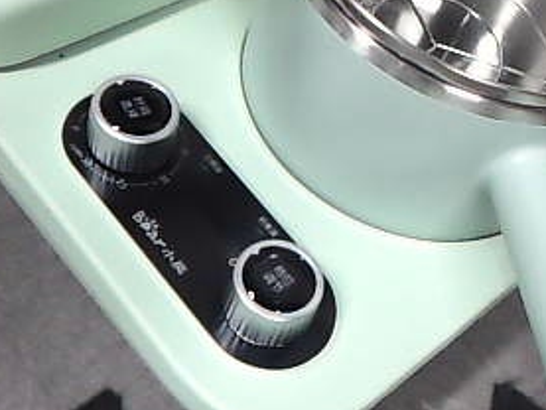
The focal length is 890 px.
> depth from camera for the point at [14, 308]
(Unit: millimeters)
360 mm
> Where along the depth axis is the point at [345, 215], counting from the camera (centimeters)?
35.4 cm
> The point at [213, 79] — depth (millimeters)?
377 mm
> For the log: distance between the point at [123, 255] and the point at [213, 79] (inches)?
3.7 in
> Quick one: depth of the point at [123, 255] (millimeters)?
321 mm
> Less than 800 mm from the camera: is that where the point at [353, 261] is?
Yep
